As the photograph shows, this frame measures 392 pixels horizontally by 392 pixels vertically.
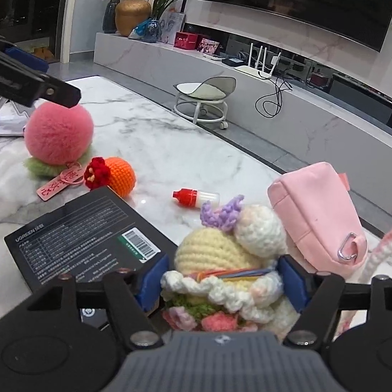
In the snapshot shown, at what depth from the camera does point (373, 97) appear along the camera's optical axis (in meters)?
1.146

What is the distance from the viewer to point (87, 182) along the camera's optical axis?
24.3cm

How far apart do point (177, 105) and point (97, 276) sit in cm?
140.6

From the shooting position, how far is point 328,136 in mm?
1171

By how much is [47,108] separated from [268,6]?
1.484m

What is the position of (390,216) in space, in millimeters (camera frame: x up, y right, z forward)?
(-103, 950, 1069)

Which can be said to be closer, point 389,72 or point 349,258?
point 349,258

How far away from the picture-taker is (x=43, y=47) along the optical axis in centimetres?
229.1

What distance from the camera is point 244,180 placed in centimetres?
34.4

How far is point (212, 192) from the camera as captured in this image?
1.028ft

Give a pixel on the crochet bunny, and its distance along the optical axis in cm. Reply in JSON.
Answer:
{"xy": [225, 261], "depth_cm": 12.2}

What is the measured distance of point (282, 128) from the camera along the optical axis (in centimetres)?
132.2

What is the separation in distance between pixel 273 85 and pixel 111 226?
1309 millimetres

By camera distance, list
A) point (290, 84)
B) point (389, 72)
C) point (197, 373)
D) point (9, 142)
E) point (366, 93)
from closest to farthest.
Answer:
point (197, 373)
point (9, 142)
point (389, 72)
point (366, 93)
point (290, 84)

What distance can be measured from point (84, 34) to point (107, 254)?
9.077 feet

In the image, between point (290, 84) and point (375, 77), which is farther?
point (290, 84)

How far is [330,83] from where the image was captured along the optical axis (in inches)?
50.52

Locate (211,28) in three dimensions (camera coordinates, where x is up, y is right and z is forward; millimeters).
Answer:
(1177, 79, 1632)
